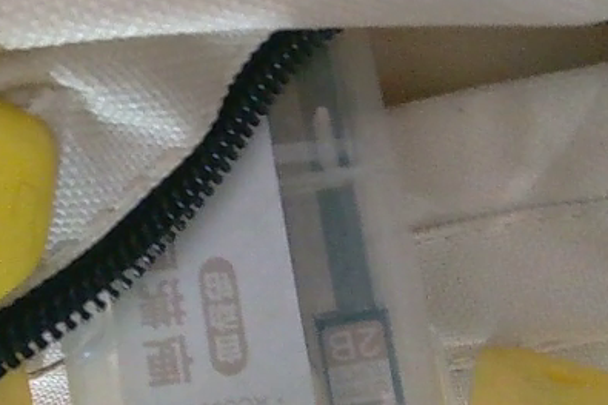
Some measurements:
What's the left-right and up-down distance between where the gripper is pointing and the zipper at (x=134, y=245) (inches)? No need to be exact. Answer: 1 to the left, 1 up
